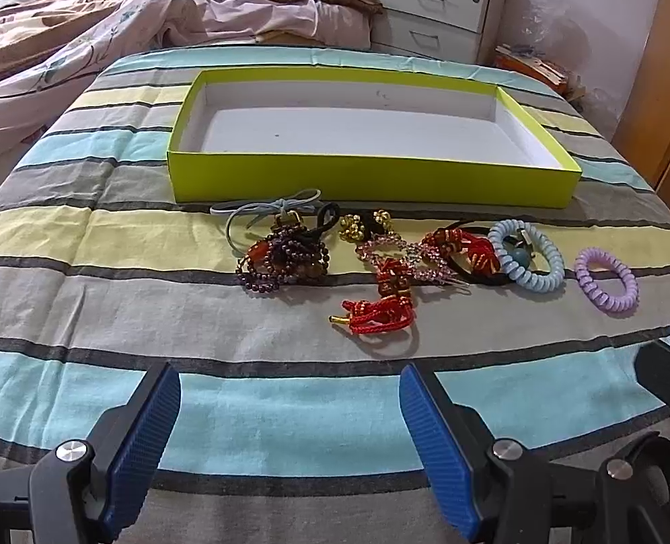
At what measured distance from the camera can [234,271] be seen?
0.661 ft

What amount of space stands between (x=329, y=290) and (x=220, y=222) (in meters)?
0.07

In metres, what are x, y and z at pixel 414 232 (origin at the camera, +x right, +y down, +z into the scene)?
(0.047, -0.022, 0.237)

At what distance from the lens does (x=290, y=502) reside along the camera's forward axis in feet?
0.42

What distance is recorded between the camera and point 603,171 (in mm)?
332

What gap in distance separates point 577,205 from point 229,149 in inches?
10.58

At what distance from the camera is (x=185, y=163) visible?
0.21 meters

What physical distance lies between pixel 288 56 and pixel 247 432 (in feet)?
1.36

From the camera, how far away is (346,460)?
0.468 ft

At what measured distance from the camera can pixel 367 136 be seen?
1.000ft

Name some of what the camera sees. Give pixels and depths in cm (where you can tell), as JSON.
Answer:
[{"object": "striped table", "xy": [96, 395], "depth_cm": 14.4}, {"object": "purple coil band", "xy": [607, 284]}, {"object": "empty lime-green box", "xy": [365, 183], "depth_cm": 23.8}, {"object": "unmade bed", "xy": [29, 58], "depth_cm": 59.0}, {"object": "pale blue coil band", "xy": [527, 257]}, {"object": "white nightstand", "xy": [439, 11], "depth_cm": 111.5}]

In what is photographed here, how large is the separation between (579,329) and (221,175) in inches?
8.59

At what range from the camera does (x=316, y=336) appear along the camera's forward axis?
7.12 inches

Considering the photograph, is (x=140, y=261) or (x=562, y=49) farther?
(x=562, y=49)

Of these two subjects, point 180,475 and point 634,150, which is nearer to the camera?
point 180,475

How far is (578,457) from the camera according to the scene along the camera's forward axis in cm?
14.6

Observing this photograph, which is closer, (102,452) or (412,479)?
(102,452)

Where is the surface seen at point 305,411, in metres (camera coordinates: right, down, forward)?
(-0.011, 0.054, 0.155)
